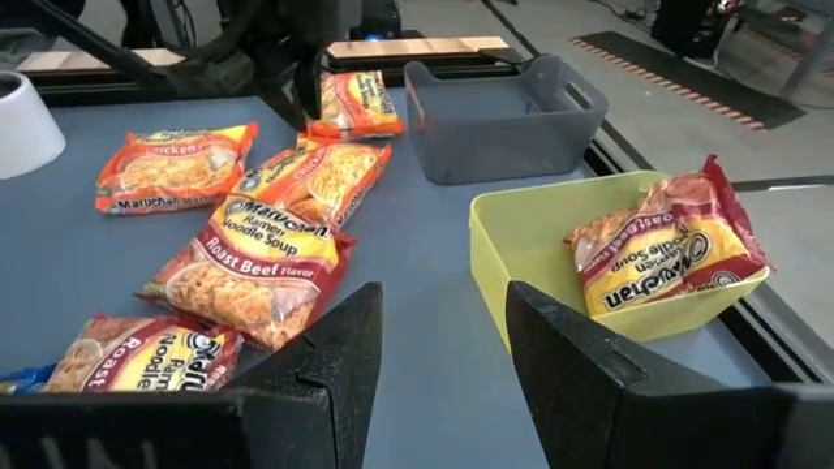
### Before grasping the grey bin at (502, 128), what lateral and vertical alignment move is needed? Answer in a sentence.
0.069 m to the right and 0.006 m up should do it.

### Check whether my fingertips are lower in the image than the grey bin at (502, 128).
Yes.

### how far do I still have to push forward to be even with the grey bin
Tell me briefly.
The grey bin: 0.317 m.

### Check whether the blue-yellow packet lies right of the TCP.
no

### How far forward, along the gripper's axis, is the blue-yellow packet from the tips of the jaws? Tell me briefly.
Estimated 0.108 m.

